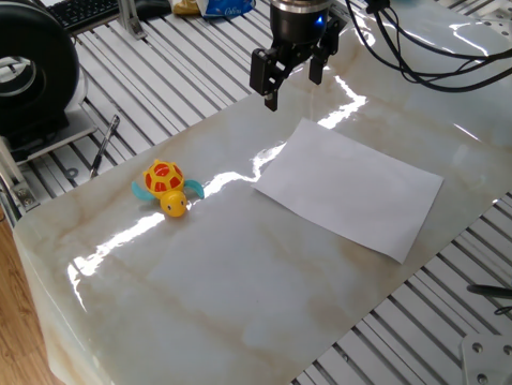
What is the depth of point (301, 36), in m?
0.63
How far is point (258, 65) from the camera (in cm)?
66.0
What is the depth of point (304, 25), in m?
0.62
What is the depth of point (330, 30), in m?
0.70
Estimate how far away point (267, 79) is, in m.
0.67
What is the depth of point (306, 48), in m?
0.69
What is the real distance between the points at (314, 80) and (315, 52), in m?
0.08
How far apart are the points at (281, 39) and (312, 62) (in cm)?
11.6
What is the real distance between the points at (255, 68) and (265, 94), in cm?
5.4
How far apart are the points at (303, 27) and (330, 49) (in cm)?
11.7
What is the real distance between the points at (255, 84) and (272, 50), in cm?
5.3
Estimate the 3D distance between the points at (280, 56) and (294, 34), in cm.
3.9
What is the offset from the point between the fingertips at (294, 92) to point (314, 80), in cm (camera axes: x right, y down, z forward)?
3.2, -2.2, 1.7
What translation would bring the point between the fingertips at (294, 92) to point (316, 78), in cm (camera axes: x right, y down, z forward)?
3.5, -2.3, 1.0
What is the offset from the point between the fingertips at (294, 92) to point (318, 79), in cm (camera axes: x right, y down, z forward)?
3.8, -2.1, 0.8
